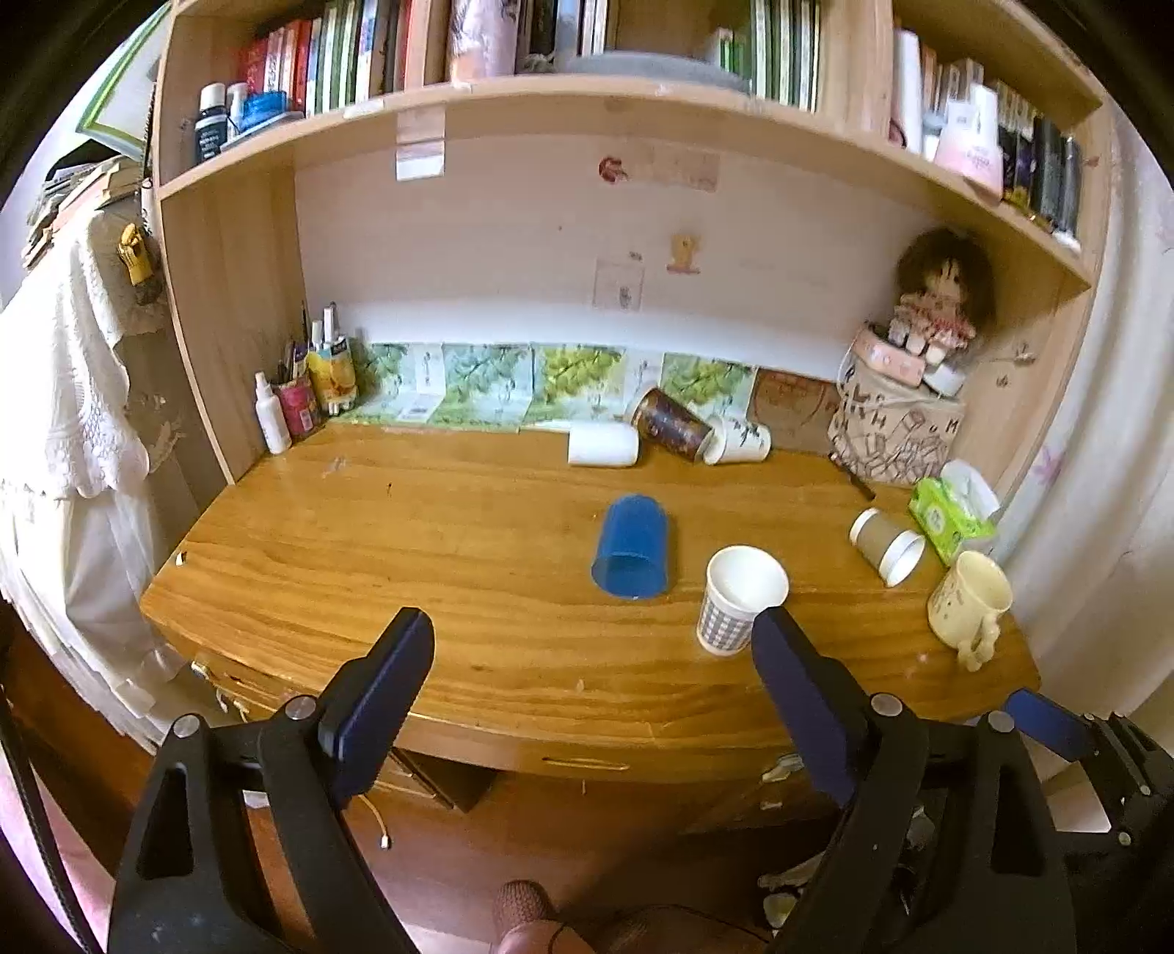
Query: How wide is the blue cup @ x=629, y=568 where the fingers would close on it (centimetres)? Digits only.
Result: 6.7
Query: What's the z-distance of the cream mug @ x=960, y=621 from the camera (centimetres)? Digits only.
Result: 35.2
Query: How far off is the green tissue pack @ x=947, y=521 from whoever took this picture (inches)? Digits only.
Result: 18.5
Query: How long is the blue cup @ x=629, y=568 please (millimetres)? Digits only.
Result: 108
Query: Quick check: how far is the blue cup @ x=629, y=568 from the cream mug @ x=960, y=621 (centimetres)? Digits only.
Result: 38.1
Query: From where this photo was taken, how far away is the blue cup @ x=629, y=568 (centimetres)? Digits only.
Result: 41.8
